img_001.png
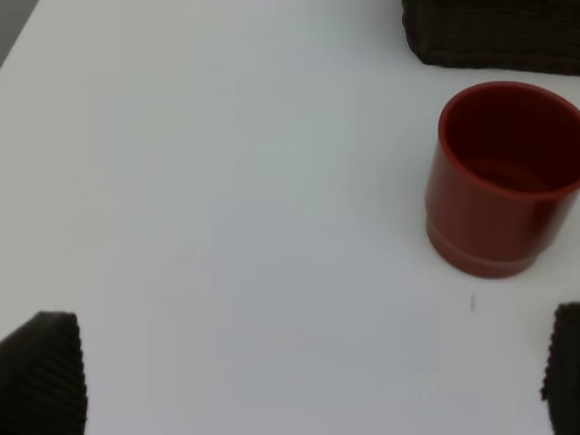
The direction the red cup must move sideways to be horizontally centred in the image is left.
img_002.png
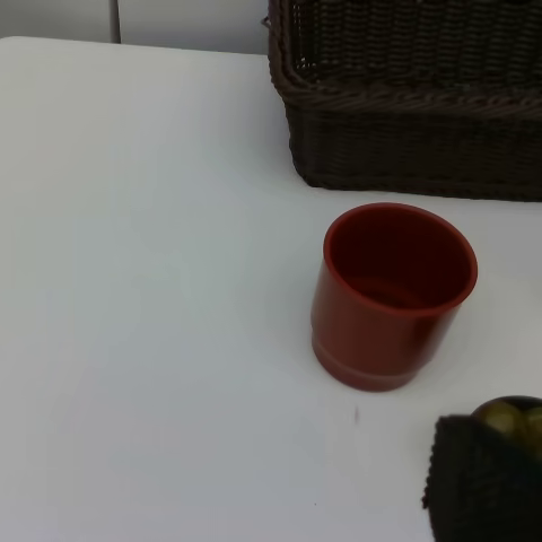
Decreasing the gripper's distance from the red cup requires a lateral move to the right.
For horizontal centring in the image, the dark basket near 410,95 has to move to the left.
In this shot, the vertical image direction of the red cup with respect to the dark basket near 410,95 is down.
